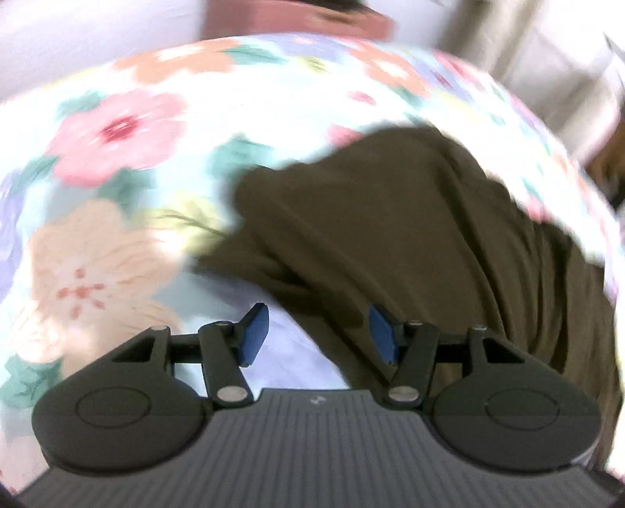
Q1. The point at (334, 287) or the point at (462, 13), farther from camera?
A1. the point at (462, 13)

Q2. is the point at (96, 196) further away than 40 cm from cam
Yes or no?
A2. no

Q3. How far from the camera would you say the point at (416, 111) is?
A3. roughly 36.5 cm

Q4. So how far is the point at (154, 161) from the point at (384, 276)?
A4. roughly 20.6 cm

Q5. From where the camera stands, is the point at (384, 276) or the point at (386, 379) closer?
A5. the point at (386, 379)

